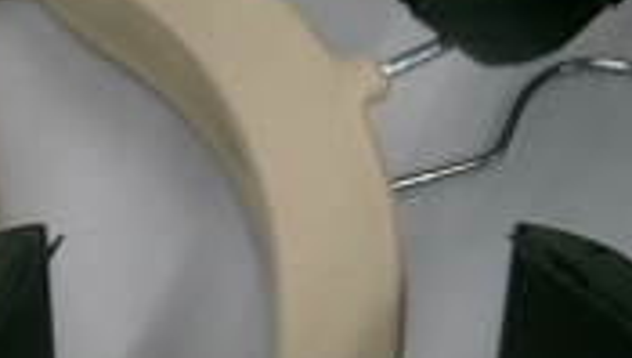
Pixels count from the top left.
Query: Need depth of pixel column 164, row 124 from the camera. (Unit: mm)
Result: 159
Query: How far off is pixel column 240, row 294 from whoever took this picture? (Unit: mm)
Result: 143
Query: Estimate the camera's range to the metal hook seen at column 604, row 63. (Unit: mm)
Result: 183
